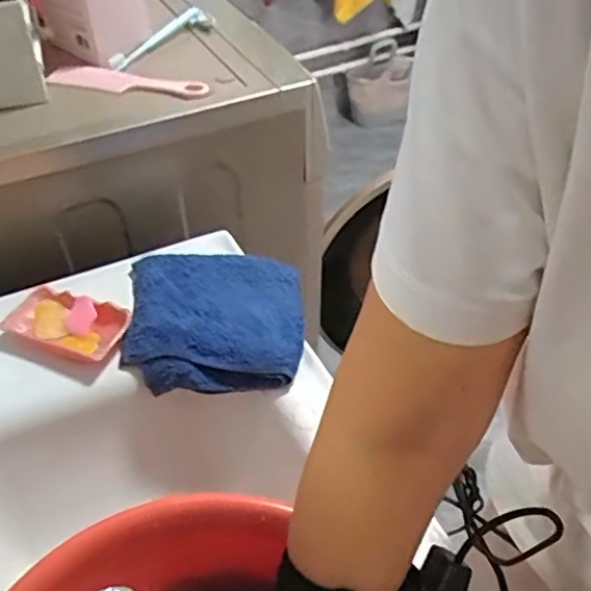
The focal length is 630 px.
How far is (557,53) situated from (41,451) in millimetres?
570

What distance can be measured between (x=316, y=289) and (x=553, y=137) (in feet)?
2.764

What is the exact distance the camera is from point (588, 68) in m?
0.207

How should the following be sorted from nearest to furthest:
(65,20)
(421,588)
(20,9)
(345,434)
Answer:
1. (345,434)
2. (421,588)
3. (20,9)
4. (65,20)

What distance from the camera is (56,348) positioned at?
2.081 ft

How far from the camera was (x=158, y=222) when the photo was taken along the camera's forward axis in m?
0.858

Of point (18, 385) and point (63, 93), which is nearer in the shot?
point (18, 385)

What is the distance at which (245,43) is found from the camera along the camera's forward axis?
5.450 ft

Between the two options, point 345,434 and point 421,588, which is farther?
point 421,588

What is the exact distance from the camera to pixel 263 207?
0.929 meters

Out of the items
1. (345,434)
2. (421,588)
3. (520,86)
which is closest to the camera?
(520,86)

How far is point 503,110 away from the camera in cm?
23.1

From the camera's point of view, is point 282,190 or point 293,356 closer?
point 293,356

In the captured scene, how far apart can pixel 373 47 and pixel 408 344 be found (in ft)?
7.948

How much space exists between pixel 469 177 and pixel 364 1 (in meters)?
2.324

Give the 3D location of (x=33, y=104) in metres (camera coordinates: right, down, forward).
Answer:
(-0.319, -0.227, 0.790)

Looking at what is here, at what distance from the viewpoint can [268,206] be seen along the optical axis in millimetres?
931

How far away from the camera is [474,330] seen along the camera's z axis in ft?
0.903

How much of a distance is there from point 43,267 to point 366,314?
1.949ft

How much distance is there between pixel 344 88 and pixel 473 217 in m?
2.444

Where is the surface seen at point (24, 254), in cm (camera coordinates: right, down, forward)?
(-33.1, -4.7, 76.9)

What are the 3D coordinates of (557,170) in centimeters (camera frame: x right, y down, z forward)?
(9.0, -4.2, 23.1)

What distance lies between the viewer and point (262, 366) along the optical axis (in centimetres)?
62.2
